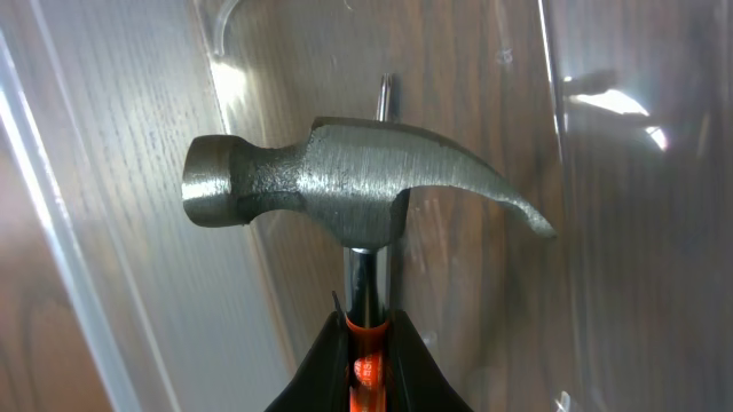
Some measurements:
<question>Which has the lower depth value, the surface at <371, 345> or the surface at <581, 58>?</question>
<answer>The nearer one is the surface at <371, 345>.</answer>
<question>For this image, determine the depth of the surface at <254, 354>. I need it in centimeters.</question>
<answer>Roughly 21.7 cm.</answer>
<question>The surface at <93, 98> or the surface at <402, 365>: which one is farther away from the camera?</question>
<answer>That's the surface at <93, 98>.</answer>
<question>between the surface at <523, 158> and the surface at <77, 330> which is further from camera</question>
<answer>The surface at <77, 330> lies farther out.</answer>
